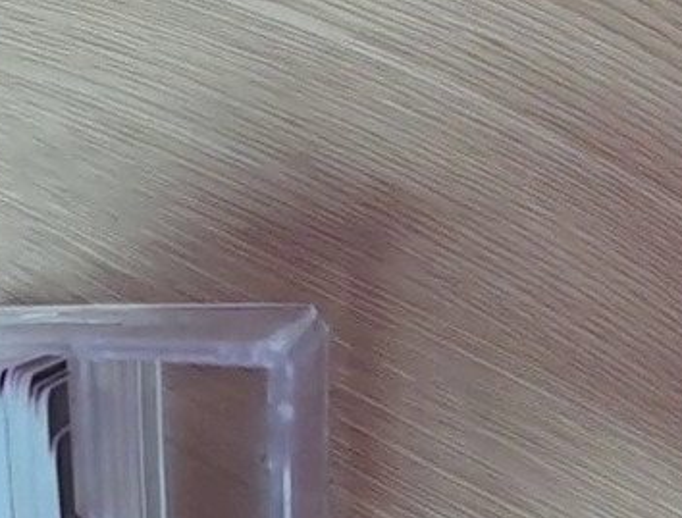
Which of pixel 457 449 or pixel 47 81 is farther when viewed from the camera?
pixel 47 81

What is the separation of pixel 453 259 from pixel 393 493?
0.161 ft

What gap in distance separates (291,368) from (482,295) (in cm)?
4.0

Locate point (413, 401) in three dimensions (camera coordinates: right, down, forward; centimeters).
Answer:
(1.5, 2.8, 16.1)

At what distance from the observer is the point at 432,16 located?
163 millimetres

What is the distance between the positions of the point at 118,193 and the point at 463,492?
9.8 cm

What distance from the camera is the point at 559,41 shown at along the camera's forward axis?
15.7 centimetres

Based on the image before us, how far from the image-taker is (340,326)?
165 millimetres

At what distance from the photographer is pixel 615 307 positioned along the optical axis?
0.504 ft

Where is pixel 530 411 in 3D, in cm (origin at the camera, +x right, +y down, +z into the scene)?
(3.8, 2.9, 15.6)

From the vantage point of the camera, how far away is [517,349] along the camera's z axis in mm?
157

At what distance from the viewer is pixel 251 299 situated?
0.169m

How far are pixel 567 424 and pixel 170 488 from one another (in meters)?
0.082

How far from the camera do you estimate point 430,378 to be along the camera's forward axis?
16.1 cm

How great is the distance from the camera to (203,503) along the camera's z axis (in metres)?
0.162

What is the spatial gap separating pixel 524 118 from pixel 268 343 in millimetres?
67

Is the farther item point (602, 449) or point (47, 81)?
point (47, 81)

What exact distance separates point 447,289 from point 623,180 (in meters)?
0.042

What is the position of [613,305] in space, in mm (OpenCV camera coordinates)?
(54, 8, 154)

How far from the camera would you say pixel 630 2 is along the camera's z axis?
0.505ft
